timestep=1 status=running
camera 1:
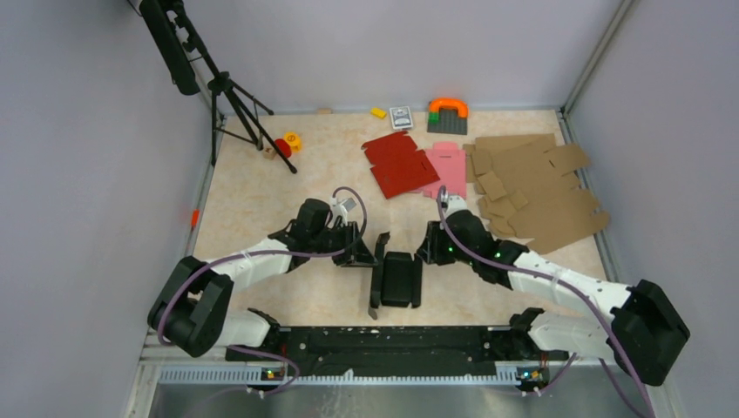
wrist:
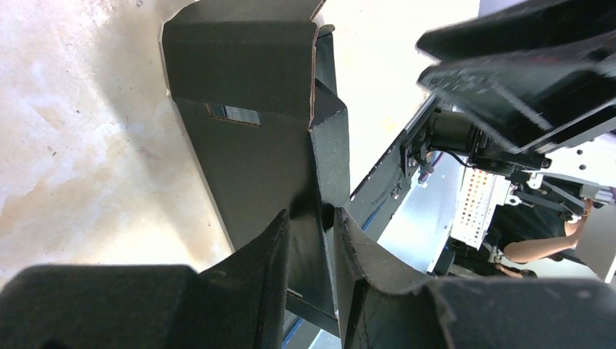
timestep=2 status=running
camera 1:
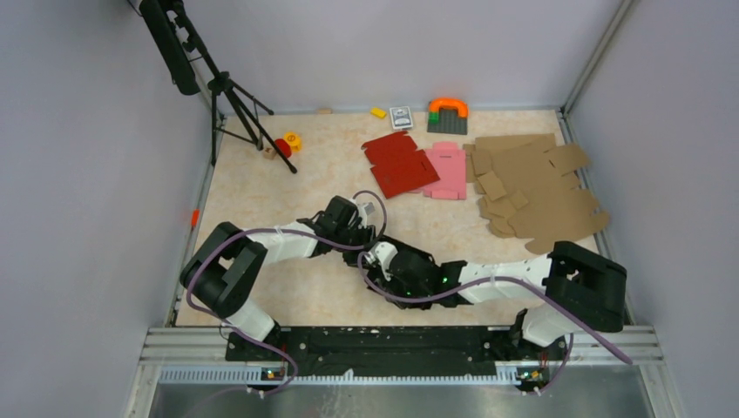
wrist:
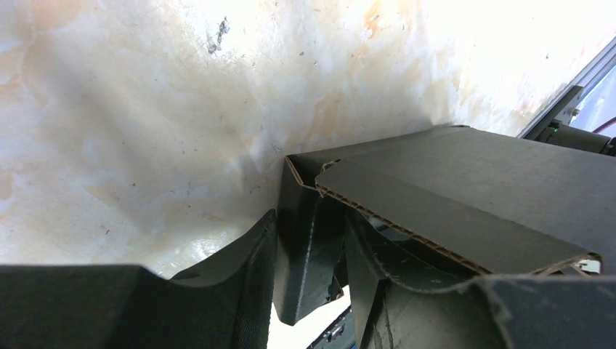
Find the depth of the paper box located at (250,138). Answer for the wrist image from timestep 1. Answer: 5.2 inches
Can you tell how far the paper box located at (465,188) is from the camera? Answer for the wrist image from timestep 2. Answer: 4.9 inches
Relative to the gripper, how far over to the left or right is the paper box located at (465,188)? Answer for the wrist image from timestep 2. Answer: right 2.4 inches
